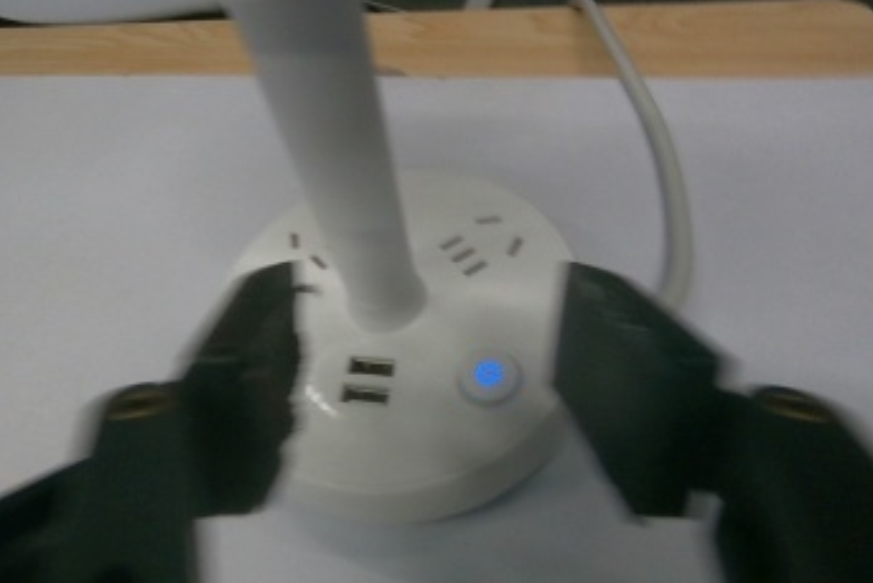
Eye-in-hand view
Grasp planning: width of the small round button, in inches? 0.6 in
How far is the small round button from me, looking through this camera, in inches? 5.8 in
